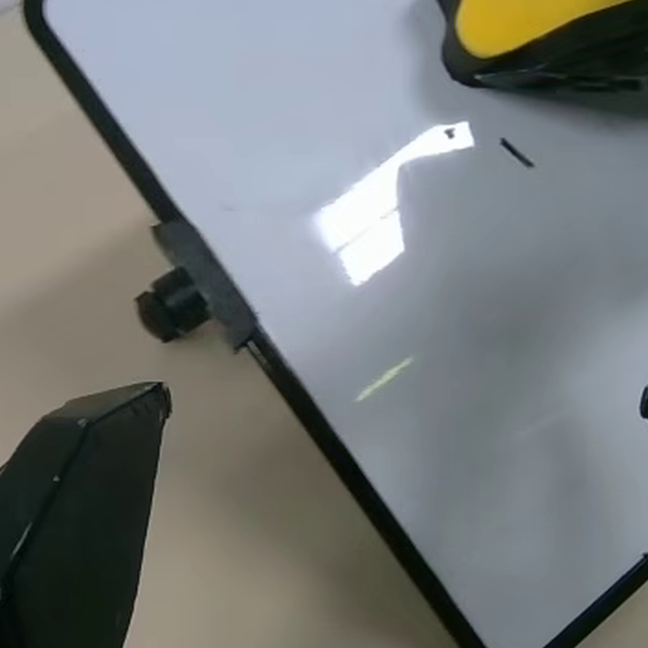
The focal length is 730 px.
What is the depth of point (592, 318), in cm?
17.3
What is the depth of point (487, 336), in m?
0.167
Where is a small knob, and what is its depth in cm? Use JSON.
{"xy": [169, 298], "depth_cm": 14.6}
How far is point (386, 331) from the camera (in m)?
0.163
